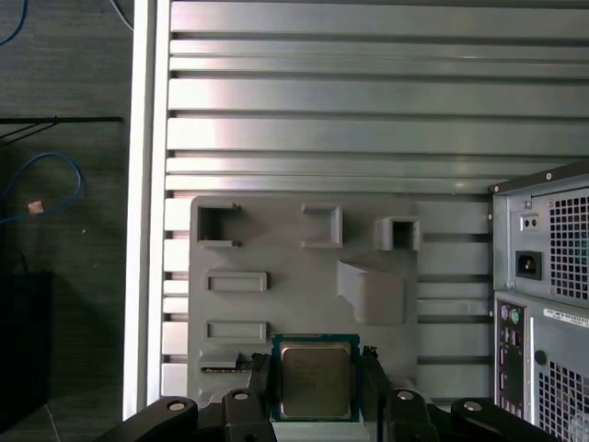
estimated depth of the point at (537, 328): 28.4 centimeters
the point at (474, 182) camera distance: 36.0 centimeters
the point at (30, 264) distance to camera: 118.9 centimeters
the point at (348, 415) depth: 15.1 centimeters
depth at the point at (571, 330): 25.0 centimeters
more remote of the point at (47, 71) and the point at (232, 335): the point at (47, 71)
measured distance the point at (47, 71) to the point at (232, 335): 134.9 centimeters
